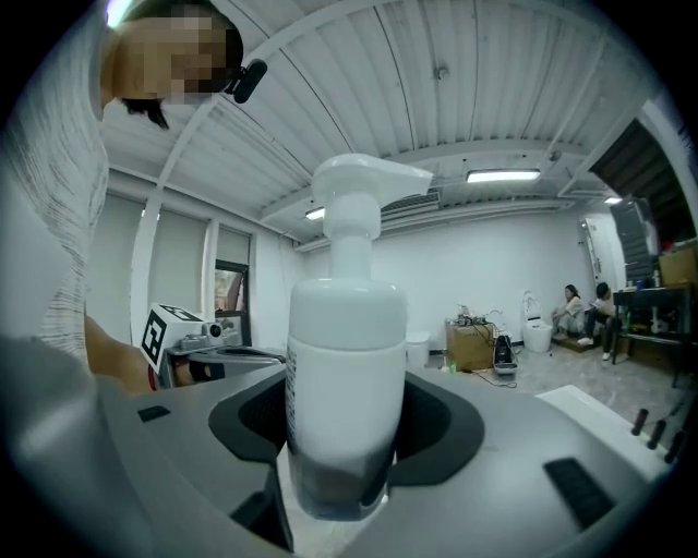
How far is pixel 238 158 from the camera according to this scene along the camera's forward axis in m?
1.50

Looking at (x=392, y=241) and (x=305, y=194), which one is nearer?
(x=305, y=194)

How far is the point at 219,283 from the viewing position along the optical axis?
238.2 centimetres

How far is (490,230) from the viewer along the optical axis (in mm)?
2559

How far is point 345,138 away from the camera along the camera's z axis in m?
1.50

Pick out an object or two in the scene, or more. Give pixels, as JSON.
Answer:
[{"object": "bottle", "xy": [344, 372]}]

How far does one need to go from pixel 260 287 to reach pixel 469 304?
3843 mm

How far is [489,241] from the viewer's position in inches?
100.77

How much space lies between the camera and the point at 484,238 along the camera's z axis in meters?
2.60

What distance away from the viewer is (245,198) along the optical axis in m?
2.28

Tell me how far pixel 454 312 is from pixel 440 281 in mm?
630

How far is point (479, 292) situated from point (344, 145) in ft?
10.48

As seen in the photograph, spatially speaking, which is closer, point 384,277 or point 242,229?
point 242,229

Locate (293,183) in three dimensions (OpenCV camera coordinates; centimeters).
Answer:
(-79.4, -144.8, 216.0)

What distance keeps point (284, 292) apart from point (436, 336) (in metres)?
3.15

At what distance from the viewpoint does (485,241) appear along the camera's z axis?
8.480ft

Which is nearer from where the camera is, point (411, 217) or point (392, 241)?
point (411, 217)

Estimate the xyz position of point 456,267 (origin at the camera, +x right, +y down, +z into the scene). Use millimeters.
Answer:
(2041, -270, 2782)
